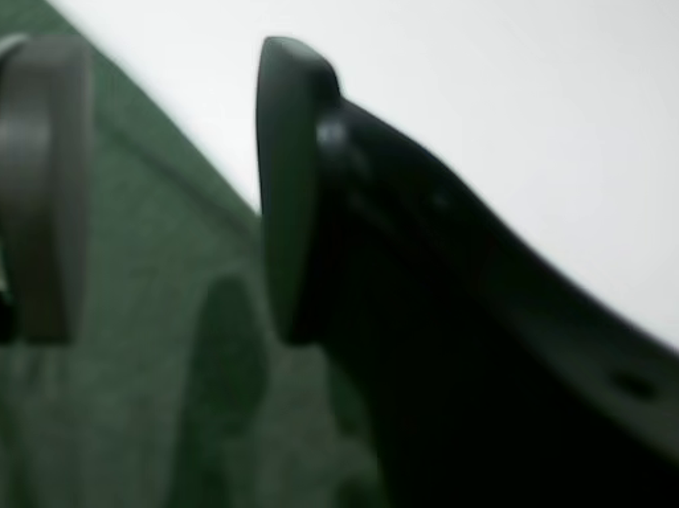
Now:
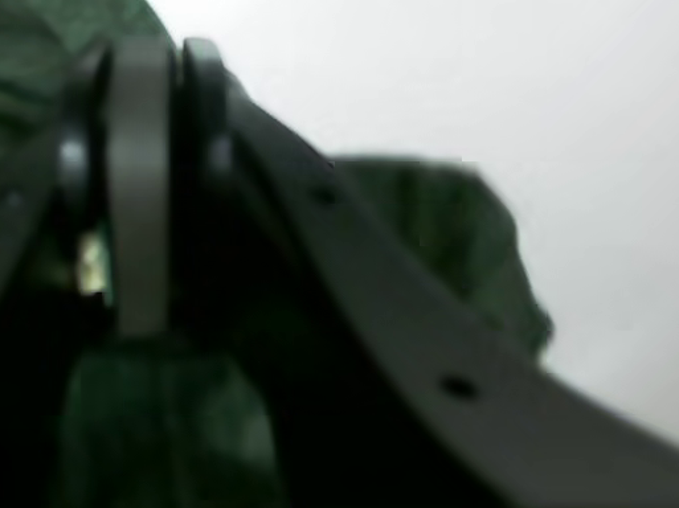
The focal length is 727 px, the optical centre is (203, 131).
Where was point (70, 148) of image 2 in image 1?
on the gripper
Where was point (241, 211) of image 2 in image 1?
on the gripper
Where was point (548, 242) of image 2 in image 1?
out of view
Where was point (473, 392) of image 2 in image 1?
on the gripper
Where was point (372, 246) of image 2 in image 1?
on the gripper
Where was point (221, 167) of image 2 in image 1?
on the gripper
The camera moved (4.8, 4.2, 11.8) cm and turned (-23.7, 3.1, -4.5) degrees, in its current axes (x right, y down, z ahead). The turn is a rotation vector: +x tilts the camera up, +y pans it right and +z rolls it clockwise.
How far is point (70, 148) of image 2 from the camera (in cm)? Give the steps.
In image 1: it moves with the camera, so can't triangulate
Estimated depth: about 9.3 cm
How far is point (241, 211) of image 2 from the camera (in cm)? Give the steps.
In image 1: it moves with the camera, so can't triangulate
Estimated depth: about 8.9 cm
